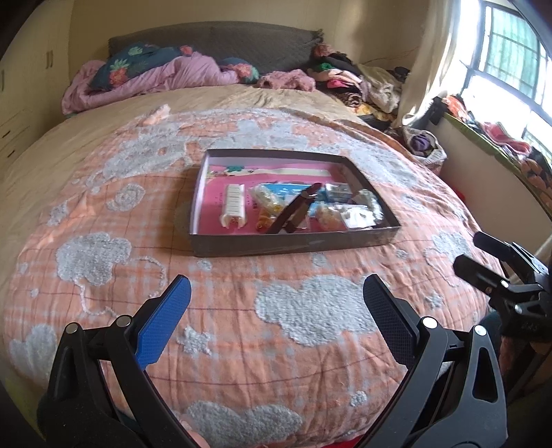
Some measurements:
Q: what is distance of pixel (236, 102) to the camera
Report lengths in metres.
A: 0.851
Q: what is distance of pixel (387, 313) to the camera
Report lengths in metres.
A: 0.079
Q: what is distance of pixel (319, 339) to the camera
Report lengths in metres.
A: 0.198
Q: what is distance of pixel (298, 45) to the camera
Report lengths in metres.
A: 1.521
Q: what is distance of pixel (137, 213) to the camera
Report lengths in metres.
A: 0.284
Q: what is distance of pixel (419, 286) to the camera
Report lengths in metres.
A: 0.256
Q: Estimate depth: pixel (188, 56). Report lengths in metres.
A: 1.232
